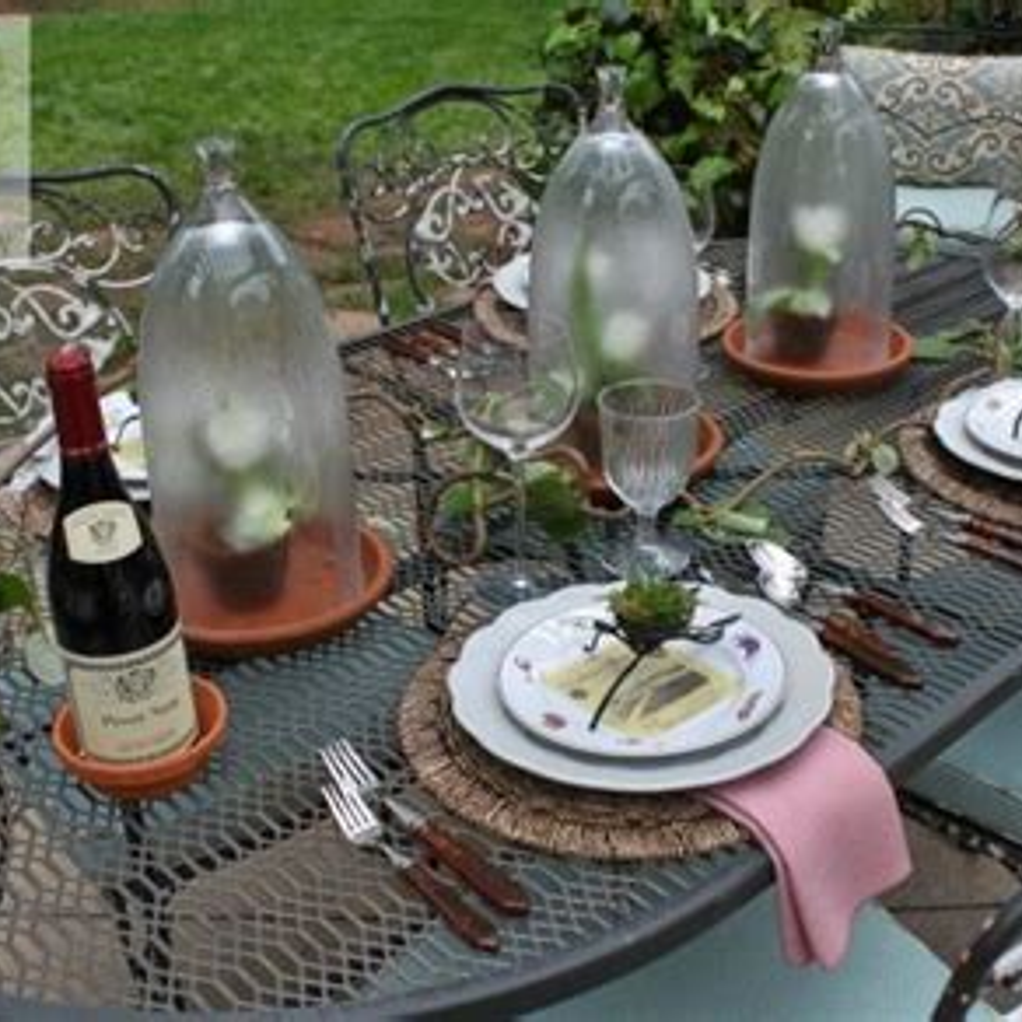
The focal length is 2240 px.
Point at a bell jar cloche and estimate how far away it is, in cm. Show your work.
Position in the image: (250, 432)
Endpoints: (208, 141), (281, 645)
Span in pixels = sqrt((281 - 208)^2 + (645 - 141)^2) = 509 px
Physical span: about 40.4 cm
Distance = focal length * physical span / span in pixels = 2240 * 40.4 / 509 = 177.8 cm
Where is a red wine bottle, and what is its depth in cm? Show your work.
Position in the image: (110, 589)
Endpoints: (64, 348), (145, 757)
Span in pixels = sqrt((145 - 64)^2 + (757 - 348)^2) = 417 px
Physical span: about 30.1 cm
Distance = focal length * physical span / span in pixels = 2240 * 30.1 / 417 = 161.7 cm
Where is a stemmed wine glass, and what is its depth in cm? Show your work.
Position in the image: (516, 418)
Endpoints: (516, 344), (516, 600)
Span in pixels = 600 - 344 = 256 px
Physical span: about 21.6 cm
Distance = focal length * physical span / span in pixels = 2240 * 21.6 / 256 = 189.0 cm
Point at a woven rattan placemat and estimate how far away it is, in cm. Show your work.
Position in the image: (554, 799)
Endpoints: (407, 757), (859, 733)
Span in pixels = sqrt((859 - 407)^2 + (757 - 733)^2) = 453 px
Physical span: about 32.6 cm
Distance = focal length * physical span / span in pixels = 2240 * 32.6 / 453 = 161.2 cm
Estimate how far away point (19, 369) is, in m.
2.50
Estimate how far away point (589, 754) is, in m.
1.63
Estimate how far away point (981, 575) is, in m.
1.90
